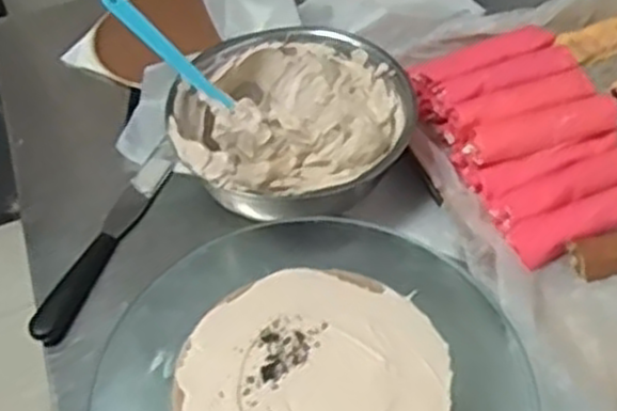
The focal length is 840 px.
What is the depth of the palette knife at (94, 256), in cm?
83.8
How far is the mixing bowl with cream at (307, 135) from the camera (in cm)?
86.3
